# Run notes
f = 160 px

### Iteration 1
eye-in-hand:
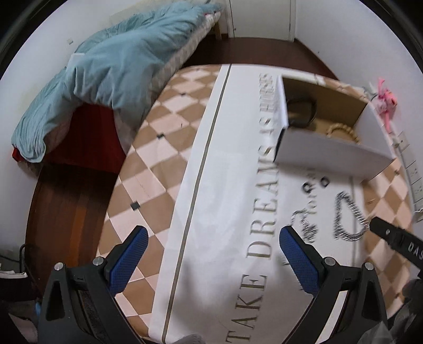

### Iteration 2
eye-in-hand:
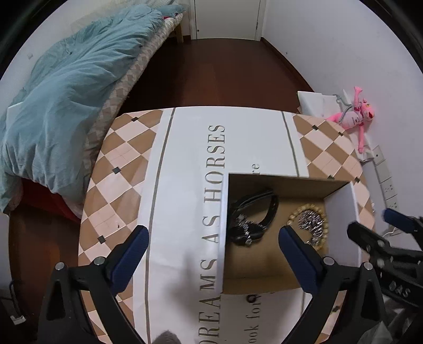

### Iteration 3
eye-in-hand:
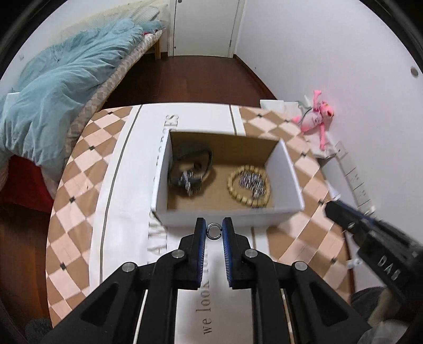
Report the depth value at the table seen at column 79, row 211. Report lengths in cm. Around 20.3 cm
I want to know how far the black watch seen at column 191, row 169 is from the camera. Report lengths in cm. Around 27.0 cm
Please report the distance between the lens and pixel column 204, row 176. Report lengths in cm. Around 24.5 cm
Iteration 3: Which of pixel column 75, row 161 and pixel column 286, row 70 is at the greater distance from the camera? Pixel column 286, row 70
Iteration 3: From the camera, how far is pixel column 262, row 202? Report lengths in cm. Around 24.8 cm
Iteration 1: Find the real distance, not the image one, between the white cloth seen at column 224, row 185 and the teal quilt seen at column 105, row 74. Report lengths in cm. Around 34.3 cm
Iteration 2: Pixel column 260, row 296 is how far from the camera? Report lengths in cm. Around 17.2 cm
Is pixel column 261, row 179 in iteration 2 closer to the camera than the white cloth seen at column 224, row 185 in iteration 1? Yes
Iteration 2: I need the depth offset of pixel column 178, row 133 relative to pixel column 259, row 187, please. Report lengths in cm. Around 8.7 cm
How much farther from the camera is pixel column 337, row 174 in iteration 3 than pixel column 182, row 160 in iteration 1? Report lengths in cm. 46.4 cm
